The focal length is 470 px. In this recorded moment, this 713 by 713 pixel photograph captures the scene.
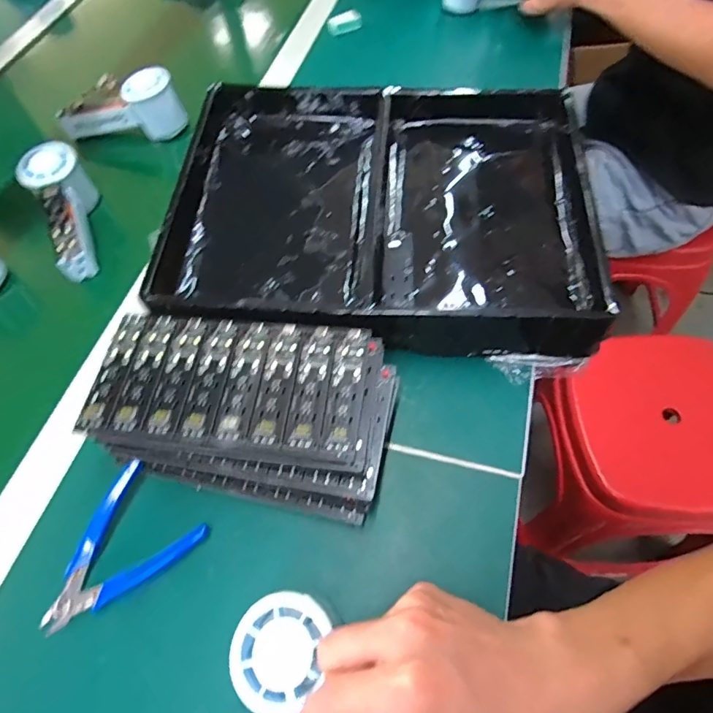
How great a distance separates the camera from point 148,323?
367 mm

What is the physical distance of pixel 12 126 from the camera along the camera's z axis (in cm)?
79.8

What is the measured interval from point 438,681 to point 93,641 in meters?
0.251

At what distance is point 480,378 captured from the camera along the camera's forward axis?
1.283 ft

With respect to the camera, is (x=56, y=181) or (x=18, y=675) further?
(x=56, y=181)

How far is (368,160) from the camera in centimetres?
46.3

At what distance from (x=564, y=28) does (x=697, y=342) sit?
48.4cm

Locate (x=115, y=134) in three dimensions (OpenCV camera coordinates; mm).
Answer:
(-309, -284, 598)

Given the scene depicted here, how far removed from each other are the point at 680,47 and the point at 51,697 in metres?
0.876

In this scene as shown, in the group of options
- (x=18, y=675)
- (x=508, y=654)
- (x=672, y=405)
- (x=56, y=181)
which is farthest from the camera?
(x=672, y=405)

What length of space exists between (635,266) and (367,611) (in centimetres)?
82.6

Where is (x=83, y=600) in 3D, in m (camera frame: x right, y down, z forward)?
(-0.188, 0.169, 0.323)

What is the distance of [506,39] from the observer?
0.688 metres

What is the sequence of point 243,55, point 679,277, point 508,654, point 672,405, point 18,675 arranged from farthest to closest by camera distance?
point 243,55 → point 679,277 → point 672,405 → point 18,675 → point 508,654

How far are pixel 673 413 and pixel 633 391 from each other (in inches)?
2.35

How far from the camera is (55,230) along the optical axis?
46.8 centimetres

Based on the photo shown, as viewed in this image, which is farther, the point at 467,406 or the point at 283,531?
the point at 467,406

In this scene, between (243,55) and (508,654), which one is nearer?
(508,654)

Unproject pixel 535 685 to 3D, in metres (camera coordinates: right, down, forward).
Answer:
(0.081, 0.150, 0.213)

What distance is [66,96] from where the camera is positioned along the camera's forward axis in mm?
913

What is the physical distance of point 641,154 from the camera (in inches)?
31.58

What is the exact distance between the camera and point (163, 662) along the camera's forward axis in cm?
32.3

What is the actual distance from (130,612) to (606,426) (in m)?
0.636
